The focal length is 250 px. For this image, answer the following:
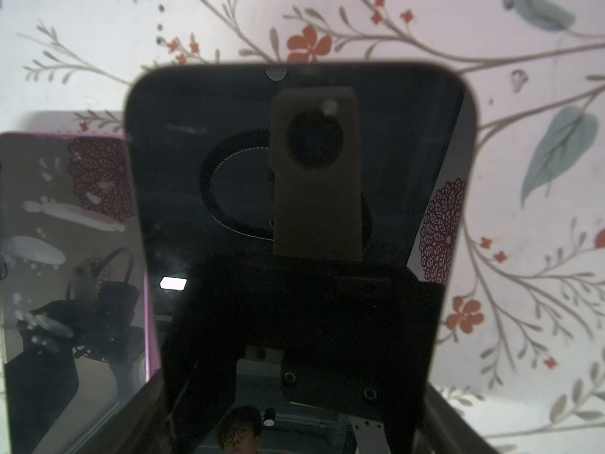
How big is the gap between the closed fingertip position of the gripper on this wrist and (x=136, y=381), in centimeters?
6.2

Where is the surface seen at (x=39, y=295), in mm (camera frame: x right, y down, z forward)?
(-109, 26, 99)

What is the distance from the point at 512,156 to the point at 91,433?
194mm

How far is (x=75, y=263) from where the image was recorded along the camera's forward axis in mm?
96

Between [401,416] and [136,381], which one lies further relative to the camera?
[136,381]

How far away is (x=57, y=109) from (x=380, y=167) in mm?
134

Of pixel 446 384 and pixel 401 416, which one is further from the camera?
pixel 446 384

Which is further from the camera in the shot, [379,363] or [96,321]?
[96,321]

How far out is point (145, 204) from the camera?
9.2 cm

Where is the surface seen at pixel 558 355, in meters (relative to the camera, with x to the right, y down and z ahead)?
(0.090, 0.042, 0.096)

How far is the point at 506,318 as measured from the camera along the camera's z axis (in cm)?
9.6

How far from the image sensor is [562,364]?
9.7 cm

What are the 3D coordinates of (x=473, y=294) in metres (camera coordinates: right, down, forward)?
(0.062, 0.023, 0.096)

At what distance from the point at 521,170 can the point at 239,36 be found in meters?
0.11

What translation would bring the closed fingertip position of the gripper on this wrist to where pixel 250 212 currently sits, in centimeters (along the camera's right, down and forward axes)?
(-1.3, -5.3, -0.3)

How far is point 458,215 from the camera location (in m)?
0.09

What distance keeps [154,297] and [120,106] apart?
0.07 m

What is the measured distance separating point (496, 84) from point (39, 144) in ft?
0.55

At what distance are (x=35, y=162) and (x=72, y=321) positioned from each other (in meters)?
0.06

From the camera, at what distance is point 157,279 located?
0.10 metres

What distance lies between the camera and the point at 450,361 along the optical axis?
0.10 metres

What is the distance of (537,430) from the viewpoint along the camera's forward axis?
100 millimetres

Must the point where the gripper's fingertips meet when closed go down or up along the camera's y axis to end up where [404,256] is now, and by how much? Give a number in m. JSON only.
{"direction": "up", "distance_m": 0.038}

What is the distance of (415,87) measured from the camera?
0.293 ft

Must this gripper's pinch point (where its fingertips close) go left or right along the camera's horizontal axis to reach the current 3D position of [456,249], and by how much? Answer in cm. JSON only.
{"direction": "right", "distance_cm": 6.1}
